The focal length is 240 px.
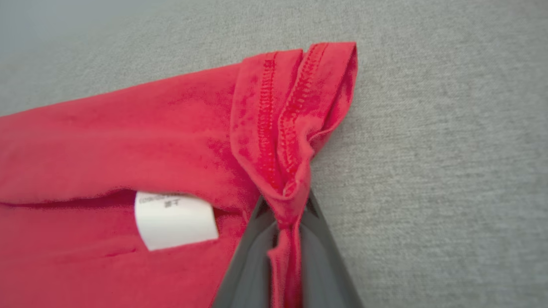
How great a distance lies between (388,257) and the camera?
0.079 metres

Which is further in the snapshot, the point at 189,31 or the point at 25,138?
the point at 189,31

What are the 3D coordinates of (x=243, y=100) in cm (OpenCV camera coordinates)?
(-1.4, -2.4, 11.1)

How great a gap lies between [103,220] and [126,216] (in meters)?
0.013

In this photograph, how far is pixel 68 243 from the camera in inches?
4.43

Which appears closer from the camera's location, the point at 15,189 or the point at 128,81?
the point at 15,189

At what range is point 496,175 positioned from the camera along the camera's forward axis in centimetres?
8.4

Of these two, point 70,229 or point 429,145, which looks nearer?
point 429,145

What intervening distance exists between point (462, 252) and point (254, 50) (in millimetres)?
149

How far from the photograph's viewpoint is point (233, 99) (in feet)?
0.382

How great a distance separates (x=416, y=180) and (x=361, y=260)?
3.7cm

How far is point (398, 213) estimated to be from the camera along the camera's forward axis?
0.085 m

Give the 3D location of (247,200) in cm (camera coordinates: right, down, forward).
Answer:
(-1.1, 1.9, 9.7)

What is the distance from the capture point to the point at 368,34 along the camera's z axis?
142mm

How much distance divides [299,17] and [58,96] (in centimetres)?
19.7

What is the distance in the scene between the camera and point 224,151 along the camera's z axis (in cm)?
10.9

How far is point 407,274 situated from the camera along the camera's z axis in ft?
0.246

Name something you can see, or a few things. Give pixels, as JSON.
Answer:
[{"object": "red hem", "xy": [285, 192]}]
